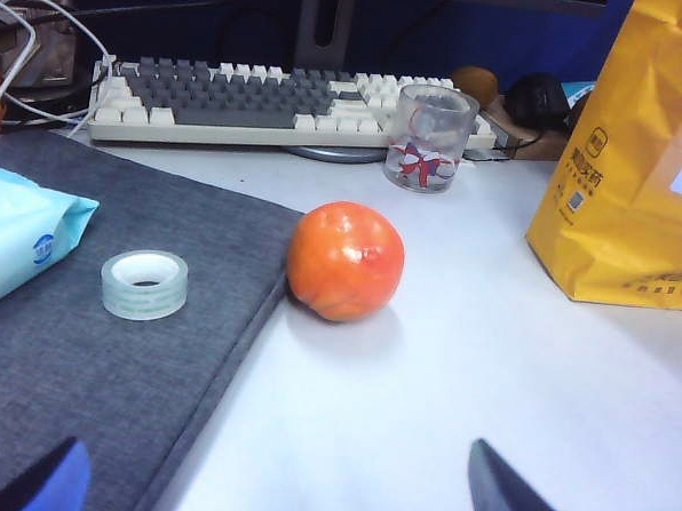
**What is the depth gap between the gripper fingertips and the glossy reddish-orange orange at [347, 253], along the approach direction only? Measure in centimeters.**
19.7

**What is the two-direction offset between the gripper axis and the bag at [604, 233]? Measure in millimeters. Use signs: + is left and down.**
(-214, 106)

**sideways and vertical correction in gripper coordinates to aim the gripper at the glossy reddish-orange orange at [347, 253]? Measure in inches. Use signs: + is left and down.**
(-0.8, 3.0)

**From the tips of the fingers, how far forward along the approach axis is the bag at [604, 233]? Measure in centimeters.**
27.8

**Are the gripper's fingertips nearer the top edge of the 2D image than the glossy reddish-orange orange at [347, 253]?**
no

